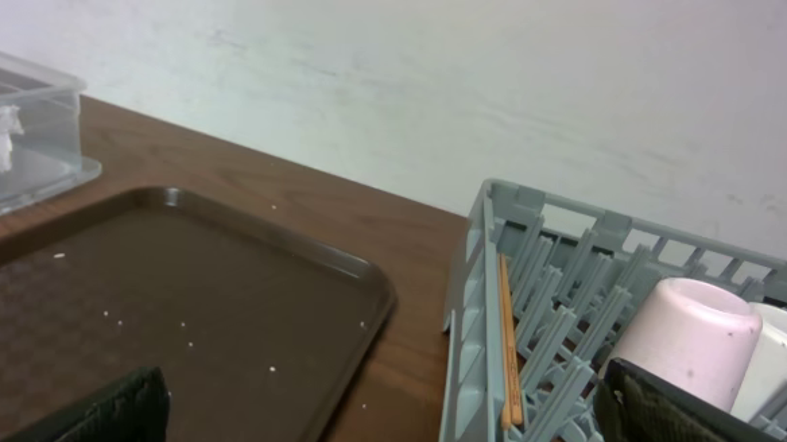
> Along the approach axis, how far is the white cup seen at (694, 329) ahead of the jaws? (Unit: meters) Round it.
0.14 m
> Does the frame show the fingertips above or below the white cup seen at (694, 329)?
below
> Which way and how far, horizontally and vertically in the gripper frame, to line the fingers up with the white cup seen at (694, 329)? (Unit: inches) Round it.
7 in right and 3 in down
